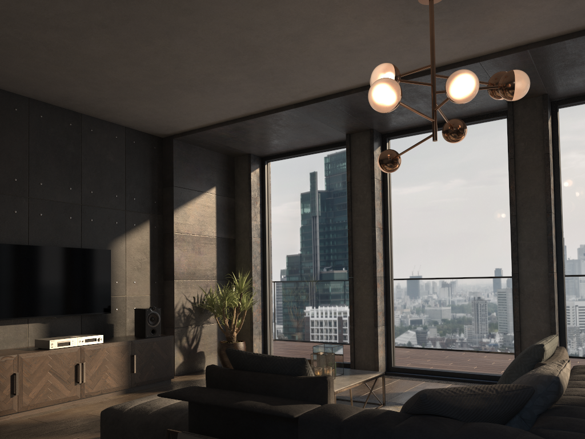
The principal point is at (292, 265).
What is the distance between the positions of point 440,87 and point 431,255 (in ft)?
6.46

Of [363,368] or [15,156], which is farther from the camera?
[363,368]

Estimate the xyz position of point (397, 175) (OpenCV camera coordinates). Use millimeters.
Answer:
(1306, -1127, 6283)

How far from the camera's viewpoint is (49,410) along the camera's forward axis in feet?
15.2

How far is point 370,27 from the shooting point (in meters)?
3.81

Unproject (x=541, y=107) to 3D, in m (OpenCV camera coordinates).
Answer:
(2.54, -1.62, 5.14)

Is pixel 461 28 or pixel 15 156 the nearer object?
pixel 461 28

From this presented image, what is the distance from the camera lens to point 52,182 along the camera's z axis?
5.28 meters

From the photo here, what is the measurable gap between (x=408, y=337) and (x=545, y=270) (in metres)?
1.76

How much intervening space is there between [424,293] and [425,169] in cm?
149

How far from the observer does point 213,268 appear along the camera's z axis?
275 inches

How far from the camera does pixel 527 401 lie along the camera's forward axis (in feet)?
6.79

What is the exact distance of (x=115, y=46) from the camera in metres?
4.04

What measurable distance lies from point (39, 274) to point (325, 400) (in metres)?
3.85

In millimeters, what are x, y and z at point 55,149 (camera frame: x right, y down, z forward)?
(-2496, -1225, 5317)

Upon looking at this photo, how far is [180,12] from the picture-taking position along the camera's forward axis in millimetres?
3564

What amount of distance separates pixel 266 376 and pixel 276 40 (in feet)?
9.08

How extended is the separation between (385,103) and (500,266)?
343 cm

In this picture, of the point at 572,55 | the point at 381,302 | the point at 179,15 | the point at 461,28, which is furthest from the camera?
the point at 381,302

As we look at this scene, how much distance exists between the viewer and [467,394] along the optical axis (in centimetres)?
201

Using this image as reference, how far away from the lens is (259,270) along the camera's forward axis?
7.28 meters

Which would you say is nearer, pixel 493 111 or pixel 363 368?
pixel 493 111

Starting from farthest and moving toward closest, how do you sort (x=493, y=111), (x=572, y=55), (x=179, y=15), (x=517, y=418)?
1. (x=493, y=111)
2. (x=572, y=55)
3. (x=179, y=15)
4. (x=517, y=418)
